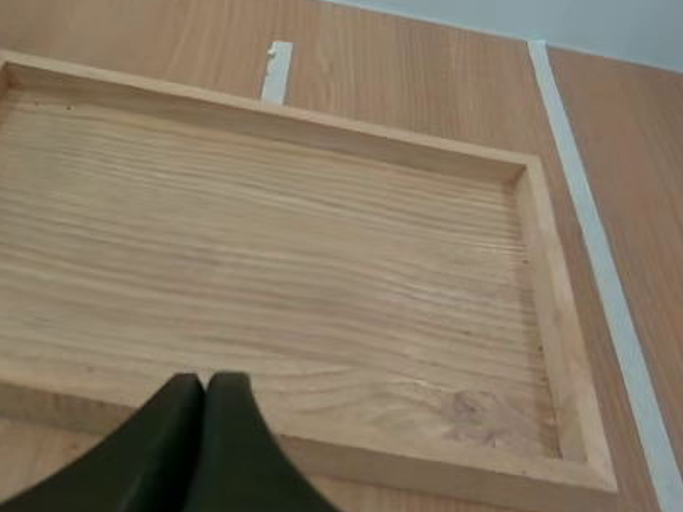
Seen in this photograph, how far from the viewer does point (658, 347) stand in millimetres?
291

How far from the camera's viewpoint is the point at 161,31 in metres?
0.36

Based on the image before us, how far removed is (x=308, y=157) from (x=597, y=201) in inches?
5.97

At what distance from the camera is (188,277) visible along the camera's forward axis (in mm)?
247

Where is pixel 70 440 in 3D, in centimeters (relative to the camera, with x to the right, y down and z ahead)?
(-8.7, 5.9, 20.6)

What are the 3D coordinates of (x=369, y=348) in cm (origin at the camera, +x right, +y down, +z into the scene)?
(1.0, 3.4, 24.7)

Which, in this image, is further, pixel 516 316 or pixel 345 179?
pixel 345 179

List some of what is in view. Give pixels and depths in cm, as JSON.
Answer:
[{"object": "wooden tray", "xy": [212, 228], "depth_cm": 26.5}]

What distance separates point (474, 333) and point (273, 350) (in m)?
0.08

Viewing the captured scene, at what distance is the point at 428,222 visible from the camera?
29.6 centimetres

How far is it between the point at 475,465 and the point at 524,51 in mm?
304

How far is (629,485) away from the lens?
24.5 cm

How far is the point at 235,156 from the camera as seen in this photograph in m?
0.29

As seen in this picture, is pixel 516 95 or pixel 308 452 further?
pixel 516 95

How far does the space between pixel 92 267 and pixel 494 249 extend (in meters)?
0.17

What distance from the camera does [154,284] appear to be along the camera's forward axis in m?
0.24

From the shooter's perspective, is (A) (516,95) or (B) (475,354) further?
(A) (516,95)

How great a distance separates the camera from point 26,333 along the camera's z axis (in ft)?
0.71
